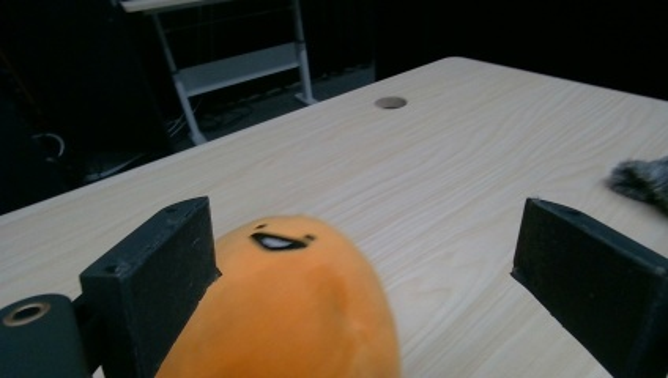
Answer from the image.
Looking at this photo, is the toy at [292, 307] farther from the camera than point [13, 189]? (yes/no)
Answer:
no
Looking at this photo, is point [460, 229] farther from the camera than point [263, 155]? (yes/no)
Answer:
no
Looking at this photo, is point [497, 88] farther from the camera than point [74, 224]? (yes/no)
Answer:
yes
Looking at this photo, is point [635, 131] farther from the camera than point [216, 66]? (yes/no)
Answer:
no
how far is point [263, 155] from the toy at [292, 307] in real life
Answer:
about 0.324 m
